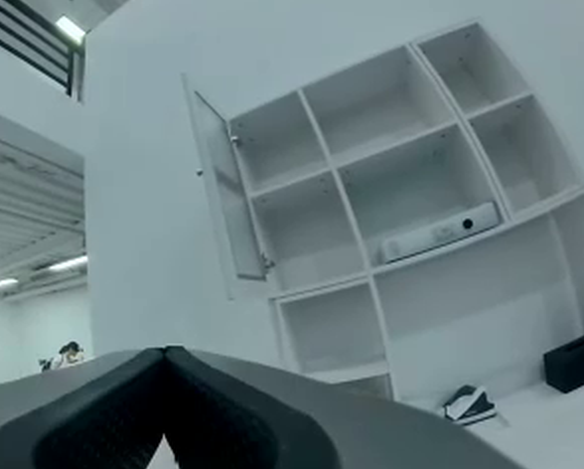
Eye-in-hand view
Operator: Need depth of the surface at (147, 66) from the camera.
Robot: 154 cm
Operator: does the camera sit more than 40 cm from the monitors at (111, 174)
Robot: not visible
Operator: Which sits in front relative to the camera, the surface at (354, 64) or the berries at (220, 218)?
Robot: not found
